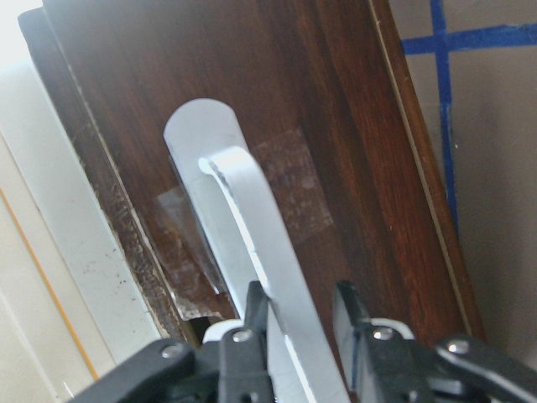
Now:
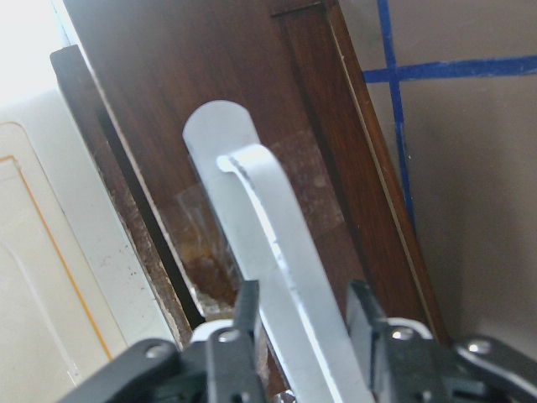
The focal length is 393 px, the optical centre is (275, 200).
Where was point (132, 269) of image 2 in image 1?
[121, 276]
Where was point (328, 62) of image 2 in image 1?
[360, 29]
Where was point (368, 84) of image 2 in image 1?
[408, 56]
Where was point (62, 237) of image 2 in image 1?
[37, 238]
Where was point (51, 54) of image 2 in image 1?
[20, 16]
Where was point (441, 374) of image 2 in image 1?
on the gripper
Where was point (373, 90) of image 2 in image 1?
[414, 63]
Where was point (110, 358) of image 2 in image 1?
[96, 378]
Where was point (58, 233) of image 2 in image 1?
[32, 234]
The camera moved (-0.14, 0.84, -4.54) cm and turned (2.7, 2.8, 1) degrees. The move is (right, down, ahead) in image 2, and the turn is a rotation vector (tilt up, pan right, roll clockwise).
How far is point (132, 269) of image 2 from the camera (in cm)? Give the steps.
Match in image 1: (121, 276)
Lens distortion: small
Without the rotation = (121, 276) rotated by (-2.7, -2.8, -1) degrees = (98, 300)
Disparity in x = 98 - 132 = -34 px
Pixels from centre = 98 - 275 = -177 px
Depth = (focal length * move right - pixels from centre * move ahead) / disparity = (393 * (-0.14) - (-177) * (-4.54)) / (-34) = (-55.02 - 803.58) / (-34) = -858.6 / (-34) = 25.3 cm
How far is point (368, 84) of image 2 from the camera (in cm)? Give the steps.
Match in image 1: (408, 56)
Lens distortion: small
Without the rotation = (408, 56) rotated by (-2.7, -2.8, -1) degrees = (383, 77)
Disparity in x = 383 - 368 = 15 px
Pixels from centre = 383 - 275 = 108 px
Depth = (focal length * move right - pixels from centre * move ahead) / disparity = (393 * (-0.14) - 108 * (-4.54)) / 15 = (-55.02 - (-490.32)) / 15 = 435.3 / 15 = 29.0 cm
